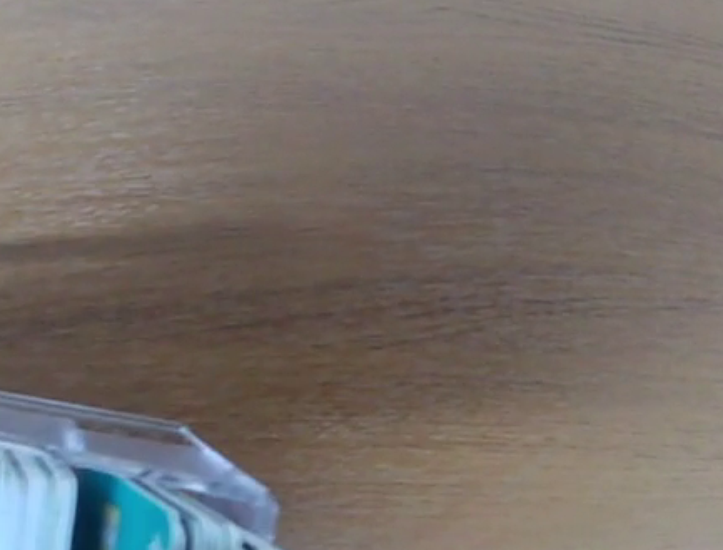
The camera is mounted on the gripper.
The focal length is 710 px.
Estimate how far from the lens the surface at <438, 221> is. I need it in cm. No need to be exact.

About 18 cm.

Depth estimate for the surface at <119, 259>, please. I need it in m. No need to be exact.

About 0.17 m.

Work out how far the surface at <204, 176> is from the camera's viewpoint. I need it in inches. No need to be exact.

About 7 in.

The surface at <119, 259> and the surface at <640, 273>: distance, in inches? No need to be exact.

About 5 in.

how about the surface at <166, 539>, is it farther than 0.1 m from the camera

No.

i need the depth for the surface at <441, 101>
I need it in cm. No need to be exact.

About 18 cm.

